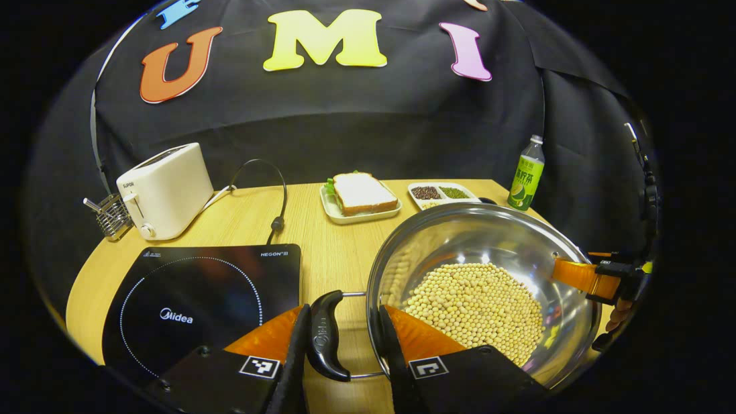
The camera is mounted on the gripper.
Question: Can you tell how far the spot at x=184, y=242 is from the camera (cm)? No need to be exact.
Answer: Its depth is about 28 cm.

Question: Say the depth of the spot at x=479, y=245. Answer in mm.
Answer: 233 mm, roughly.

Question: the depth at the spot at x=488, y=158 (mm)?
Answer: Close to 622 mm.

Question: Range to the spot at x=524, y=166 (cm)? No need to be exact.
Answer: It's 35 cm away.

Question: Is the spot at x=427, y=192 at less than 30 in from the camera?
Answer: yes

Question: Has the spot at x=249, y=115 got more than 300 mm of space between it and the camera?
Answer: yes

